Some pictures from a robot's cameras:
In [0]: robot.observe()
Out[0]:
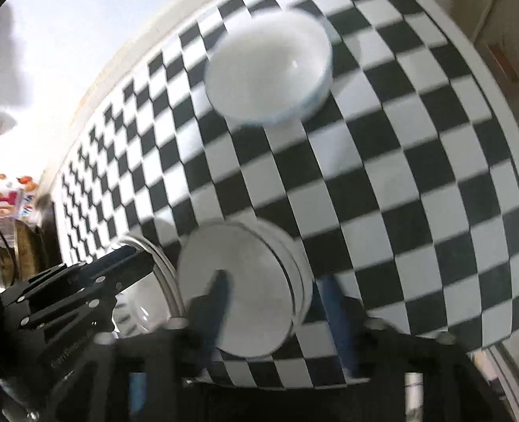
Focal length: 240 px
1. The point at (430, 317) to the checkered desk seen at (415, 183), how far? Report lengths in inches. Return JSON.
{"estimate_in": 5.0}
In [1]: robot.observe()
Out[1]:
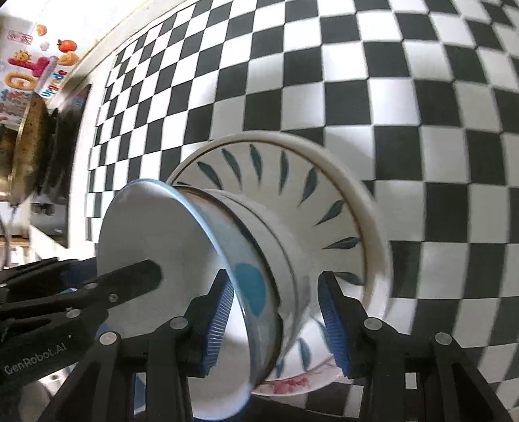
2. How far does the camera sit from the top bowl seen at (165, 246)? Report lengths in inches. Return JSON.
{"estimate_in": 5.7}
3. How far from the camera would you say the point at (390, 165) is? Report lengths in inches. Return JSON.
{"estimate_in": 6.4}
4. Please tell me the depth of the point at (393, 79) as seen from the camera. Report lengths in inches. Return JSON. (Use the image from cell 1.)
{"estimate_in": 6.2}
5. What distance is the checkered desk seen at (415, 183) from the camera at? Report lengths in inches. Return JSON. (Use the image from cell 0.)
{"estimate_in": 7.0}
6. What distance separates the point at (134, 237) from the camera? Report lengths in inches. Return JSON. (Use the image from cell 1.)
{"estimate_in": 5.1}
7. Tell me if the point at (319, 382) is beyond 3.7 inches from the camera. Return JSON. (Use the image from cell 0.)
{"estimate": true}
